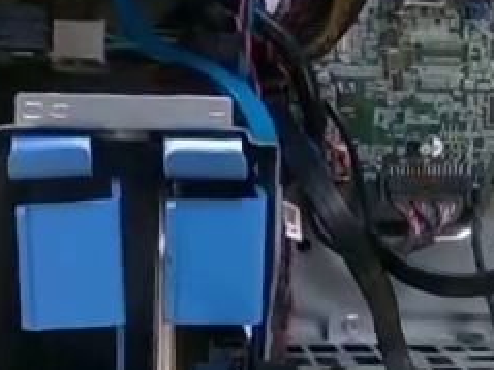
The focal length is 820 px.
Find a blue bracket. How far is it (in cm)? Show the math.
Pixel: (213, 278)
Opposite edges: (215, 139), (215, 325)
Size in pixels = 325 - 139 = 186 px
Real size: about 3.8 cm
Depth = focal length * real size / size in pixels = 820 * 3.8 / 186 = 16.8 cm
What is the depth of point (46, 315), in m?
0.167
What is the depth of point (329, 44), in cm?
24.0
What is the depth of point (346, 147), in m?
0.299
